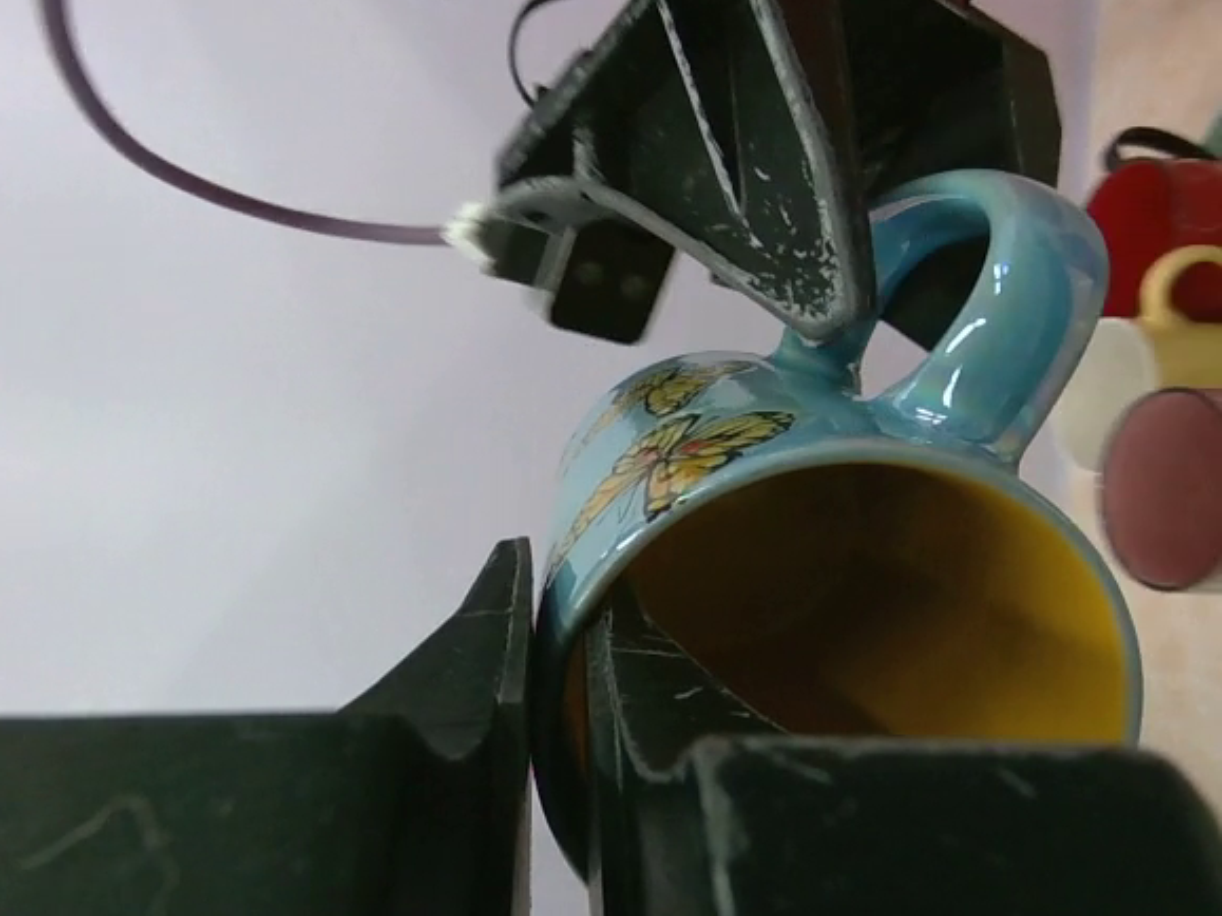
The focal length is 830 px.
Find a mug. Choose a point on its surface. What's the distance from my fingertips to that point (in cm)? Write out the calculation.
Where the fingertips would meet: at (562, 572), depth ≈ 14.9 cm
Mug: at (1163, 452), depth ≈ 35.1 cm
Ahead = object depth - fingertip depth = 35.1 - 14.9 = 20.2 cm
Right of the fingertips ≈ 26.1 cm
Down from the fingertips ≈ -2.5 cm
Straight-line distance = √(ahead² + right² + down²) = √(20.2² + 26.1² + (-2.5)²) = 33.1 cm
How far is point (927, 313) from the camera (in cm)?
17.5
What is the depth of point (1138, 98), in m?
0.563
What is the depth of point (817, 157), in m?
0.139
